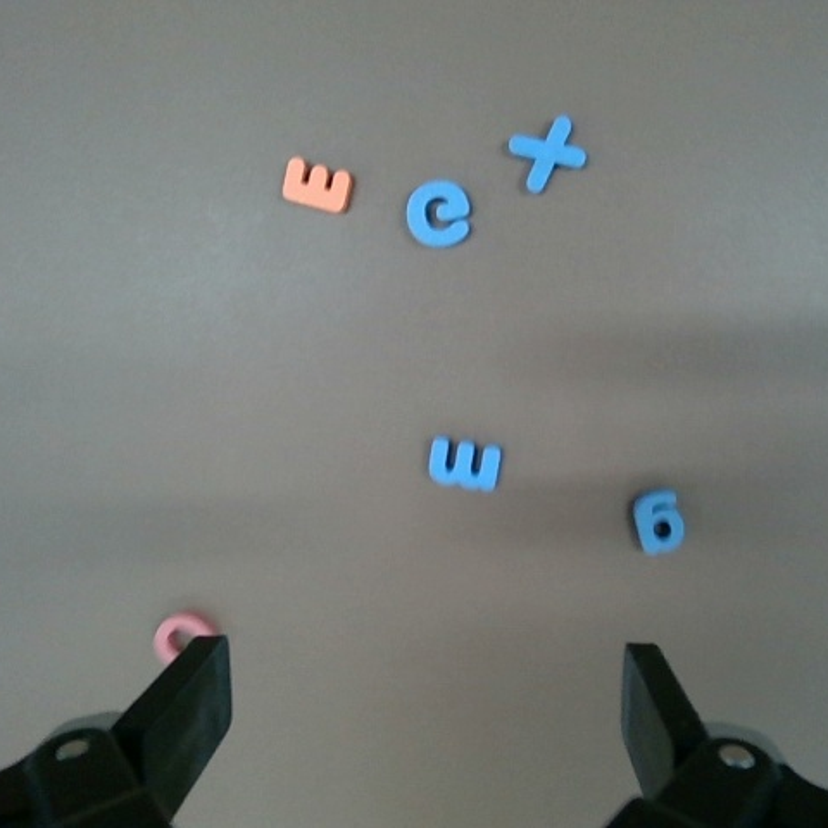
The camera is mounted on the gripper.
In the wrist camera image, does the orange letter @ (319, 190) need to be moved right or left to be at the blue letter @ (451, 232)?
Right.

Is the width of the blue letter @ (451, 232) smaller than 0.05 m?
Yes.

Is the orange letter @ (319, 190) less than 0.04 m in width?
Yes.

